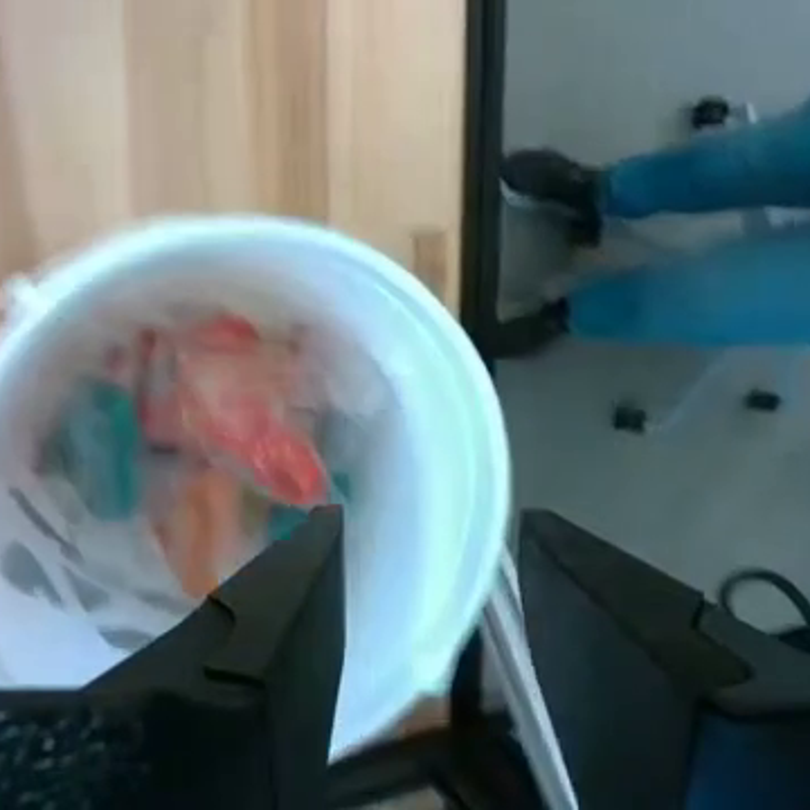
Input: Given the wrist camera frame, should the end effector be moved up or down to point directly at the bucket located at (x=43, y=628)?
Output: down
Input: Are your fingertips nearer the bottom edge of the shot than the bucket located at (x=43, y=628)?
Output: no
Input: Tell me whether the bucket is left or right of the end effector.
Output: left
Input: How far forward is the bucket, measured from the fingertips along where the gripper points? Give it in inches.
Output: 2.7 in
